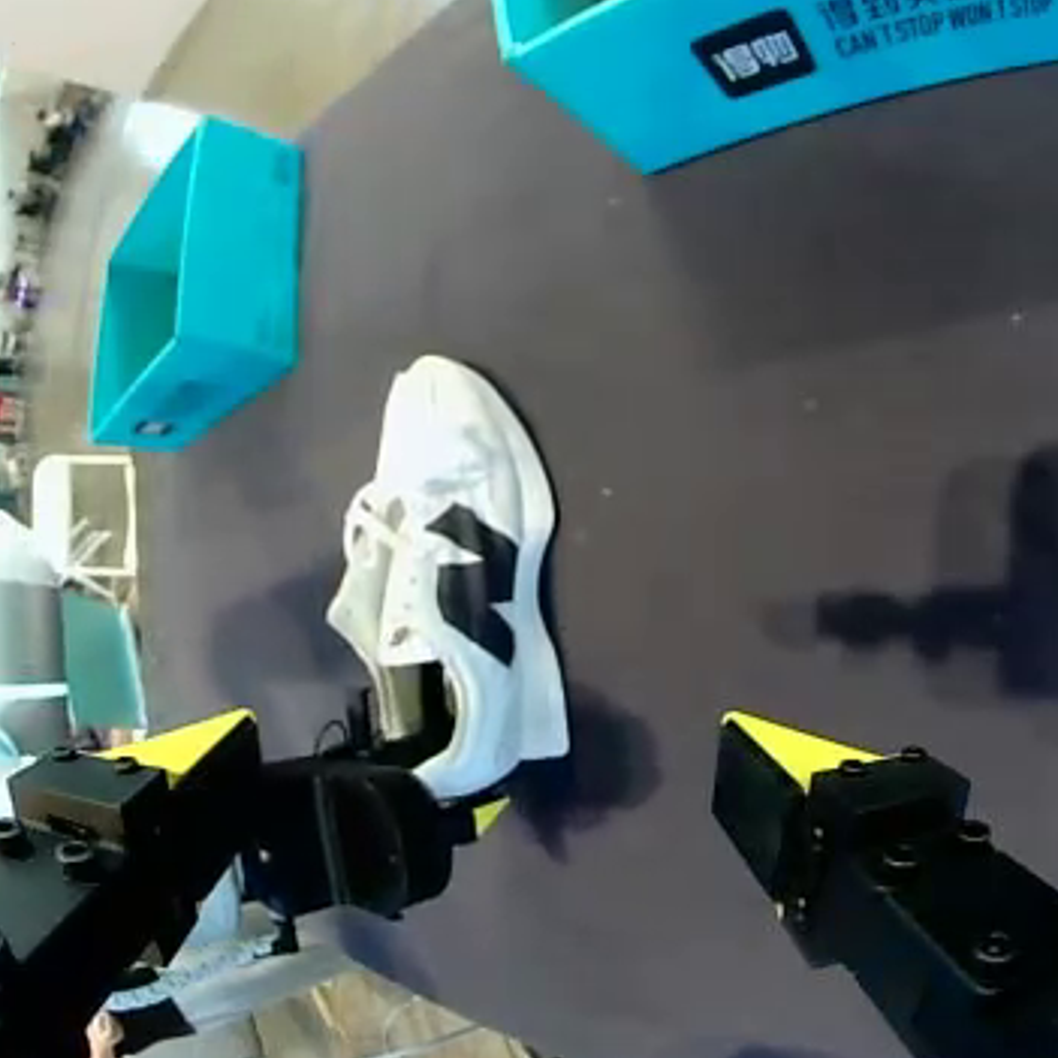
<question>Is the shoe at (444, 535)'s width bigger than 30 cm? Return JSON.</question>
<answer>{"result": false}</answer>
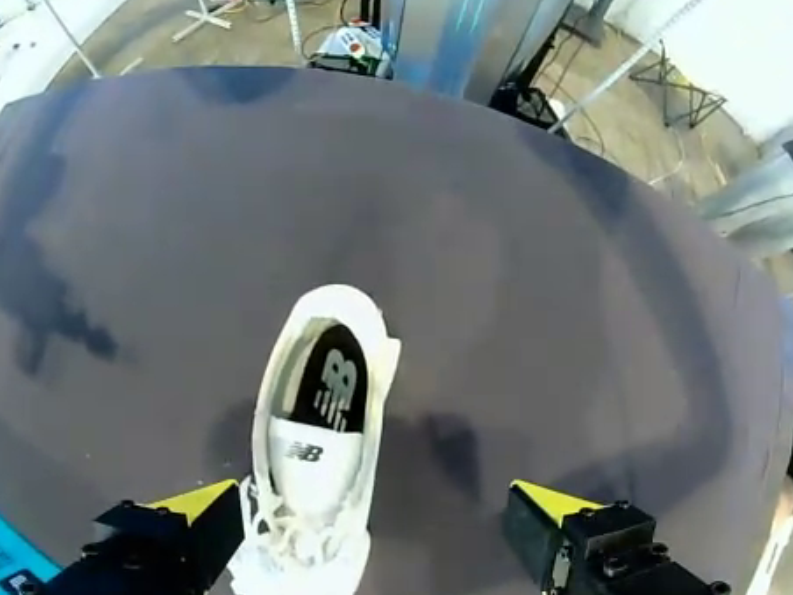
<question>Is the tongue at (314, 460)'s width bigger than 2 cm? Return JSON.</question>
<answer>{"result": true}</answer>
